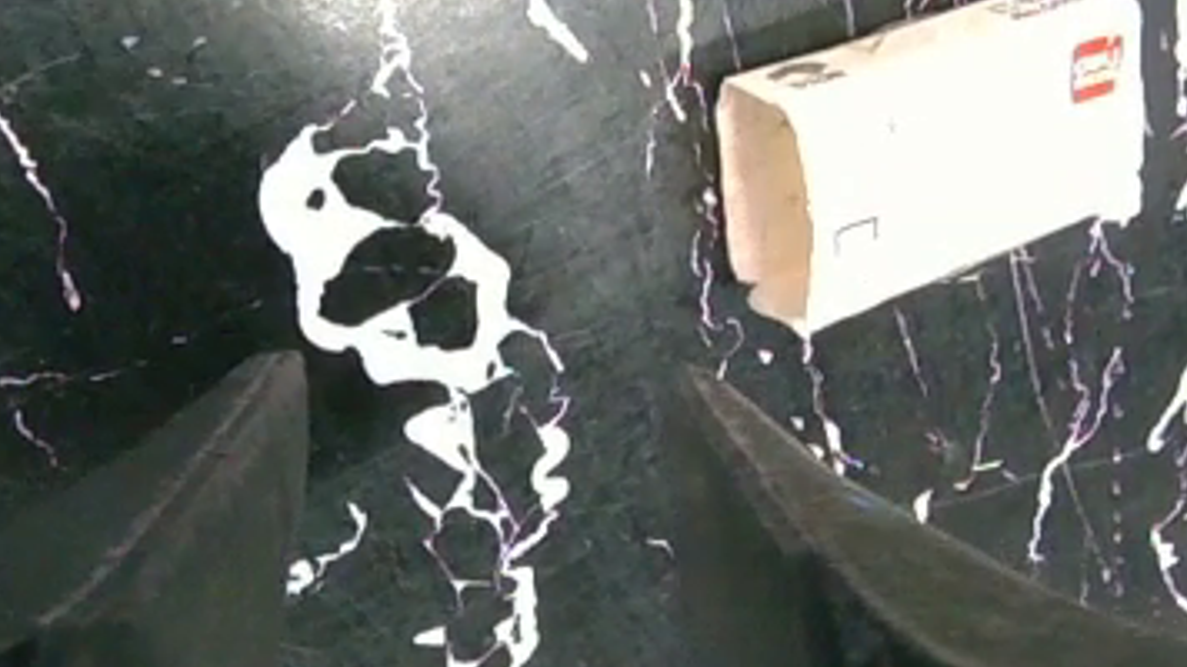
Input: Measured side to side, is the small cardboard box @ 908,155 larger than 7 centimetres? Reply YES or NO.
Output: NO
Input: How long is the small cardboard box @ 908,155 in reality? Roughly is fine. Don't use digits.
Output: six centimetres
